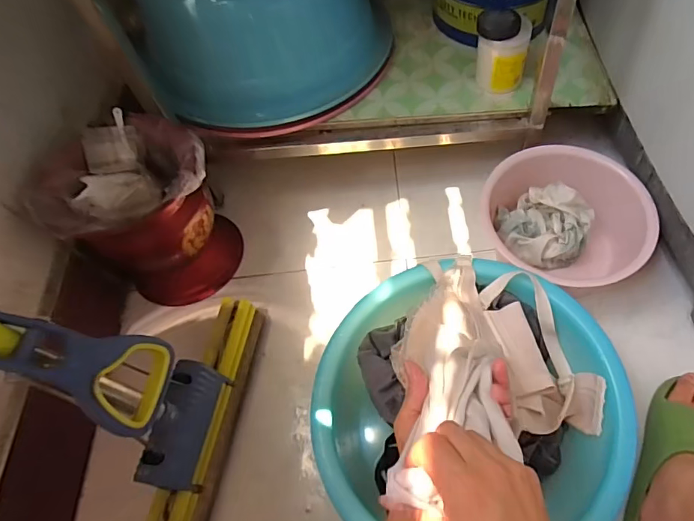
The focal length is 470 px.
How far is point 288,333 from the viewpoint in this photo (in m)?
0.78

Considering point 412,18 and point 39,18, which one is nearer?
point 39,18

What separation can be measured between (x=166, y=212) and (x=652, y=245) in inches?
27.82

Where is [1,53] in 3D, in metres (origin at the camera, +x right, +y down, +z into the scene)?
(-0.461, -0.284, 0.720)

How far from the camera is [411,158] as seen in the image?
928 millimetres

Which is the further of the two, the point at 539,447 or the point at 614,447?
the point at 539,447

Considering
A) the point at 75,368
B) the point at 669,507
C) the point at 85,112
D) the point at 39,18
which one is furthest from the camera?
the point at 85,112

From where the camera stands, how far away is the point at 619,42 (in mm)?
695

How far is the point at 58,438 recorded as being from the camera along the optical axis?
69.6 cm

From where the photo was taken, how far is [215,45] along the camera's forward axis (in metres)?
0.75

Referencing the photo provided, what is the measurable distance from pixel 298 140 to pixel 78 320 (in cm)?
42.9

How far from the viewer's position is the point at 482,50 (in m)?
0.76

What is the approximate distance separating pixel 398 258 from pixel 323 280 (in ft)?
0.44

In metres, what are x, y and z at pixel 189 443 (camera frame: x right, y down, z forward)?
(-0.188, 0.226, 0.630)

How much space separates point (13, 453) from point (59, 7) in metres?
0.66

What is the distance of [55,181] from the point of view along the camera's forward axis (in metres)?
0.71

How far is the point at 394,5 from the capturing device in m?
0.96

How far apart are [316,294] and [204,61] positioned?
15.93 inches

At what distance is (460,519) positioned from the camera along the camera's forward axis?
11.08 inches

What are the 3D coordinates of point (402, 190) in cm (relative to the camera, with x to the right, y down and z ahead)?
(11.4, -13.7, 89.9)

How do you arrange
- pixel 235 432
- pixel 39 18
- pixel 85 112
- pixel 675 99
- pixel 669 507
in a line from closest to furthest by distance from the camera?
pixel 669 507 < pixel 675 99 < pixel 235 432 < pixel 39 18 < pixel 85 112

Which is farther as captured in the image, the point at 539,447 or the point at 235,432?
the point at 235,432

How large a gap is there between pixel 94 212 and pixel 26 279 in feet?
0.42
